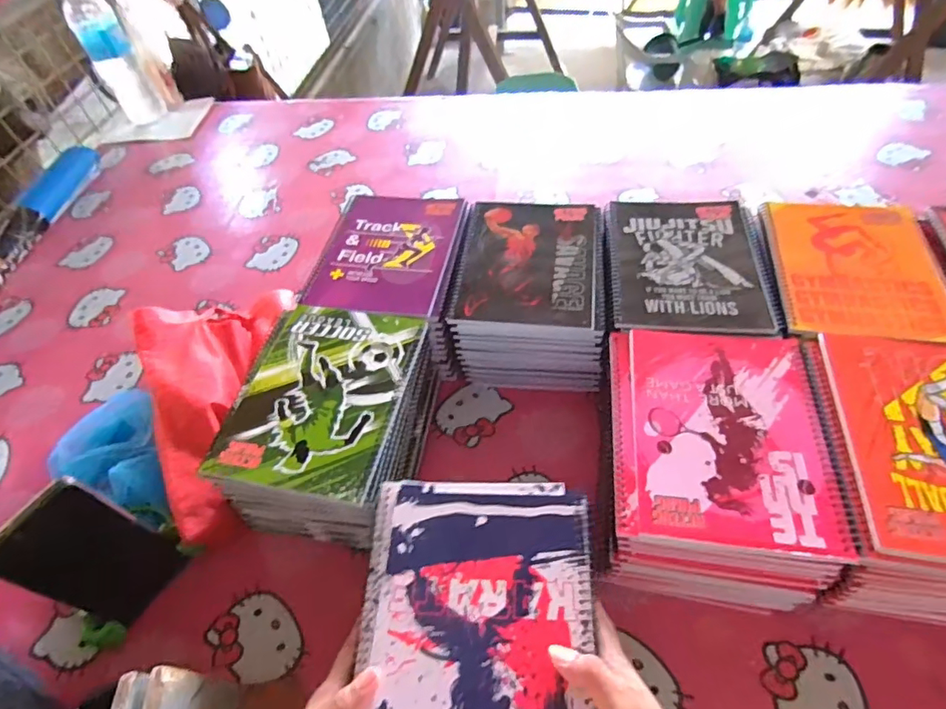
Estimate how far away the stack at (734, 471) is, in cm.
46.7
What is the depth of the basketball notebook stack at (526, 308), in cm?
60.5
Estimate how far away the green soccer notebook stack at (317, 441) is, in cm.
53.1
